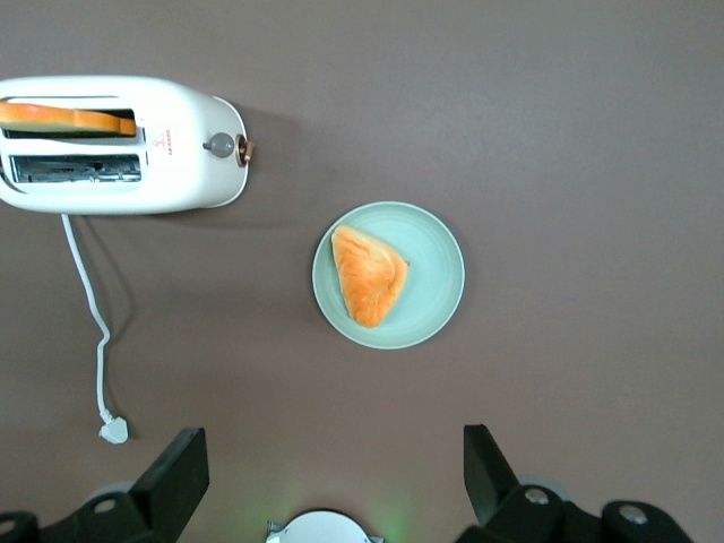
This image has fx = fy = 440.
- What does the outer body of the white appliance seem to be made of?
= Glossy plastic or painted metal
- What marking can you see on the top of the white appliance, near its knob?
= There is a small reddish or pink marking on it.
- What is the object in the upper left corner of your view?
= It is a white two-slot toaster.
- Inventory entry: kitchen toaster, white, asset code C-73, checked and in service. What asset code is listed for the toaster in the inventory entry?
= The toaster's asset code is C-73.
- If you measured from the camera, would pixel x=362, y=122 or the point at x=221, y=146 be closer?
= point at x=221, y=146
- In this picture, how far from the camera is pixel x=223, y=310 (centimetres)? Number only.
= 61.5
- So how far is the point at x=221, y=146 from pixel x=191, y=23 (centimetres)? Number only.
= 22.6
